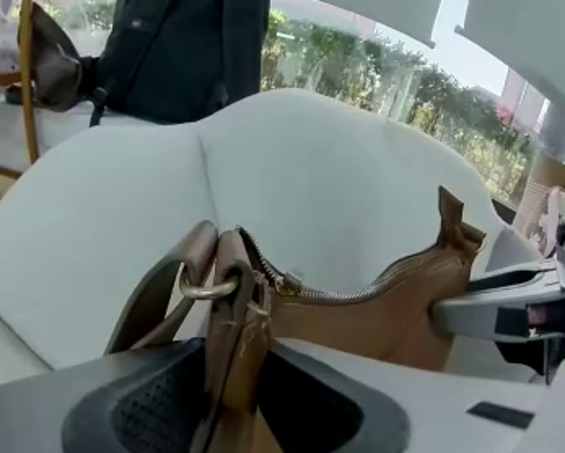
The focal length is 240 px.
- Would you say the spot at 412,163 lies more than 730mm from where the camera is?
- Nope
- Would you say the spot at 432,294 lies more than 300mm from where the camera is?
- Nope
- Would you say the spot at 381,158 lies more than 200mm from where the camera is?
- Yep
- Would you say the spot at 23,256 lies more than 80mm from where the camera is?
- Yep
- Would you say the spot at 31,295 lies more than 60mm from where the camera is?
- Yep
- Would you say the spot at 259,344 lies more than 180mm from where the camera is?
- Nope
